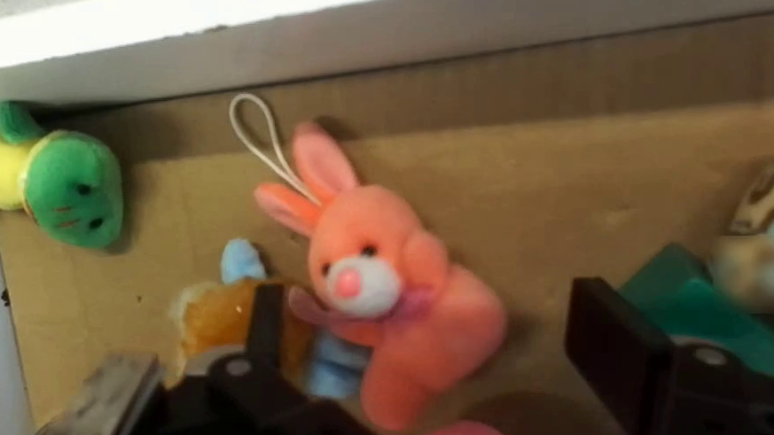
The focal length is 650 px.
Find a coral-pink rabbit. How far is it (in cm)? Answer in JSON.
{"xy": [416, 309], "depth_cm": 18.1}
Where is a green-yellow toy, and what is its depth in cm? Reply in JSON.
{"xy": [10, 165], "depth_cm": 21.5}
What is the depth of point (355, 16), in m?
0.132
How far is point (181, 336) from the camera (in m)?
0.236
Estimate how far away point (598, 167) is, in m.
0.174
